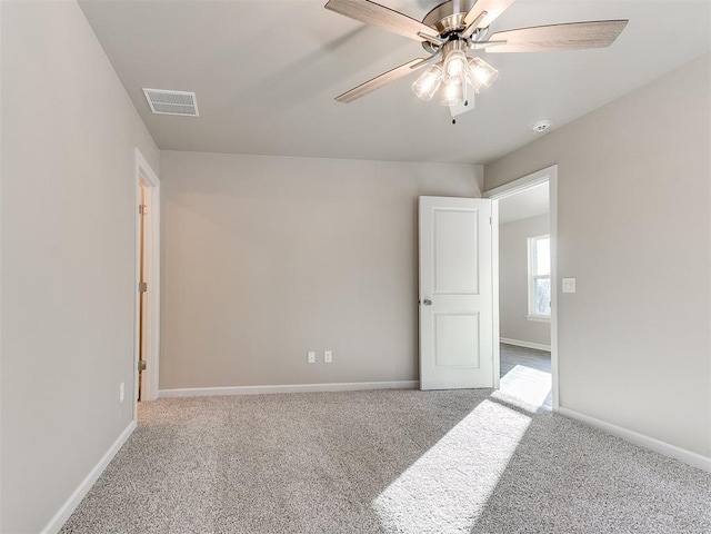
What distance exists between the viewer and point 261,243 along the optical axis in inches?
165

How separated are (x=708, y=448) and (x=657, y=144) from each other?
5.93ft

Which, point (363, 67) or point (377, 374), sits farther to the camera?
point (377, 374)

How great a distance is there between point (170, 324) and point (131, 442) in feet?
4.48

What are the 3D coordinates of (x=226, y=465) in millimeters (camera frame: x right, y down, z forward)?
(-731, 1120, 2424)

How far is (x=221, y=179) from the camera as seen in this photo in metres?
4.15

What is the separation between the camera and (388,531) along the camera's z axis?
177 centimetres

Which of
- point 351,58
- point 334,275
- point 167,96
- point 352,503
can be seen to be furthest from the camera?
point 334,275

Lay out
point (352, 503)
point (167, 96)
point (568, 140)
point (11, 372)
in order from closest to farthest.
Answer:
point (11, 372), point (352, 503), point (167, 96), point (568, 140)

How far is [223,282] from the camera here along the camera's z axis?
4.10 m

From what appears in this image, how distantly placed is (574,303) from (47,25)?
140 inches

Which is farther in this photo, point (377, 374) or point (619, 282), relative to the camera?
point (377, 374)

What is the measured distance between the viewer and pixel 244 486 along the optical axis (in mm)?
2172

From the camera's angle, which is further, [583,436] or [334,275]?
[334,275]

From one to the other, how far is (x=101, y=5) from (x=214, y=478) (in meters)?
2.37

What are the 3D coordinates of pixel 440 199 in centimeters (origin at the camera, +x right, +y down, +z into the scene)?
(86, -68, 433)

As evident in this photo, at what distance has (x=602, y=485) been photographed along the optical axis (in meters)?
2.19

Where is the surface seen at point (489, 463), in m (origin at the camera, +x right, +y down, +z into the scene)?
(0.77, 1.12, 2.46)

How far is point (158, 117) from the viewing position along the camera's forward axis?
325cm

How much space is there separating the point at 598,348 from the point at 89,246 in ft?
10.9

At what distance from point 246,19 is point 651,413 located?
10.7ft

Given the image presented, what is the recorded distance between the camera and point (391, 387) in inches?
171

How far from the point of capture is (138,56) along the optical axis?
7.87 ft
